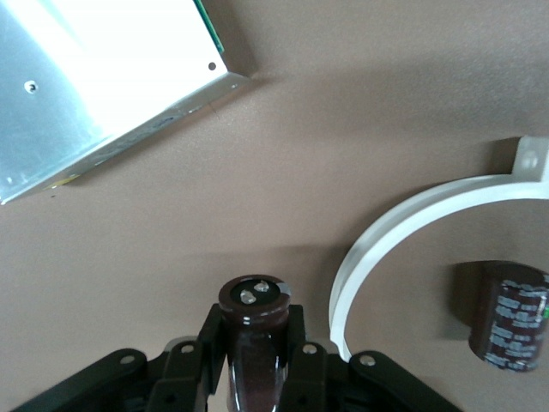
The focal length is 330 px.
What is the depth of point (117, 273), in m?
0.21
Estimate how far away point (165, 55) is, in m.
0.13
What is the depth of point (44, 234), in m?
0.21
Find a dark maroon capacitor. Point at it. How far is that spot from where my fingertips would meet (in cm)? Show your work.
Where the fingertips would meet: pixel (256, 335), depth ≈ 16.4 cm
Dark maroon capacitor: pixel (509, 322), depth ≈ 15.4 cm
Ahead = object depth − fingertip depth = 15.4 − 16.4 = -1.0 cm
Right of the fingertips ≈ 11.9 cm
Down from the fingertips ≈ -0.9 cm
Distance = √(ahead² + right² + down²) = √((-1.0)² + 11.9² + (-0.9)²) = 12.0 cm
